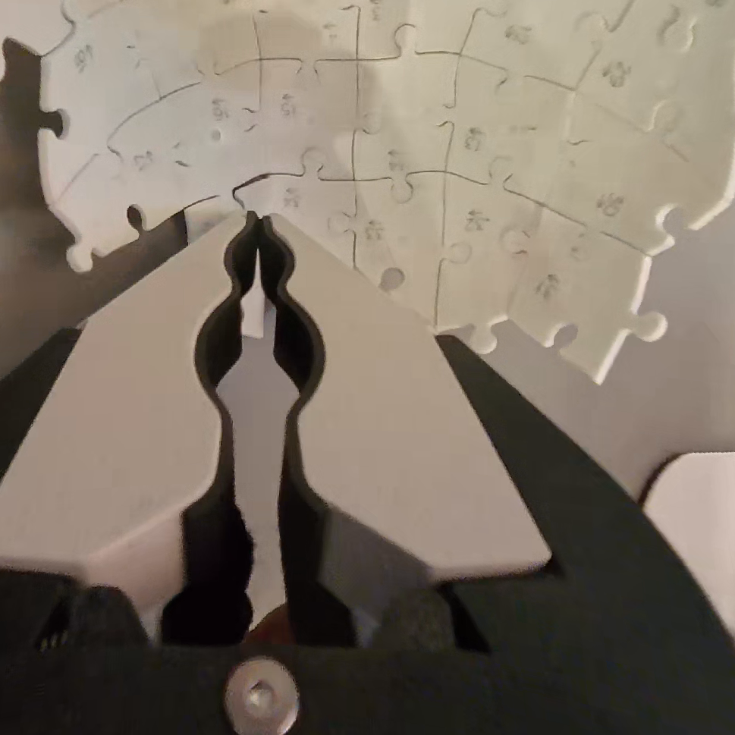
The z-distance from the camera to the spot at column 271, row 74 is 13 centimeters.
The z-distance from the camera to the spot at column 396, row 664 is 6 centimeters.
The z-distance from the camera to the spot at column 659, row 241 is 13 centimeters.
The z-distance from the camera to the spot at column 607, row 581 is 7 centimeters.
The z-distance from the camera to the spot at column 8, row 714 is 5 centimeters.
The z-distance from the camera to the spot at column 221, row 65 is 12 centimeters.
